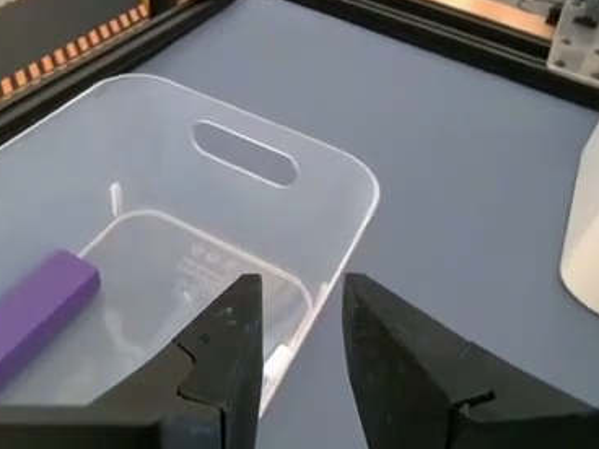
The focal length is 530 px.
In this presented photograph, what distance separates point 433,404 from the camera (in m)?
0.066

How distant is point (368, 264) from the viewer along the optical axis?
296 mm

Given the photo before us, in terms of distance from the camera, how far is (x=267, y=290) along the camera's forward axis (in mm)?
269

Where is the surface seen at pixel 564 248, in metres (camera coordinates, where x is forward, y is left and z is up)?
(0.326, -0.156, -0.014)

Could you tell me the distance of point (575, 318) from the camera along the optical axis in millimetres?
296

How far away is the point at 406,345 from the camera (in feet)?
0.245

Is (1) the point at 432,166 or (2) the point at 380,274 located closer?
(2) the point at 380,274

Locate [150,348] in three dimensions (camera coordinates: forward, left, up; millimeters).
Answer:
(235, 68, -56)

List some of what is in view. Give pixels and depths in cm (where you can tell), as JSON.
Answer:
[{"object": "clear tray", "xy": [266, 226]}, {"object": "purple bar", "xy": [17, 321], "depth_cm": 21.0}]

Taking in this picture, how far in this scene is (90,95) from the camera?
228mm

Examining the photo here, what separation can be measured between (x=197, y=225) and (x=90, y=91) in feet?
0.298

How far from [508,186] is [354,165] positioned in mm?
184

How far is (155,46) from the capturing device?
0.399m

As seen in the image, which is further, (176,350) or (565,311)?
(565,311)

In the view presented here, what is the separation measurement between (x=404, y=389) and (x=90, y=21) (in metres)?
2.278

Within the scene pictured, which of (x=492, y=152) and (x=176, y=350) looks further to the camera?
(x=492, y=152)

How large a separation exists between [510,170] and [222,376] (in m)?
0.354

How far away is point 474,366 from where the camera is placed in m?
0.070
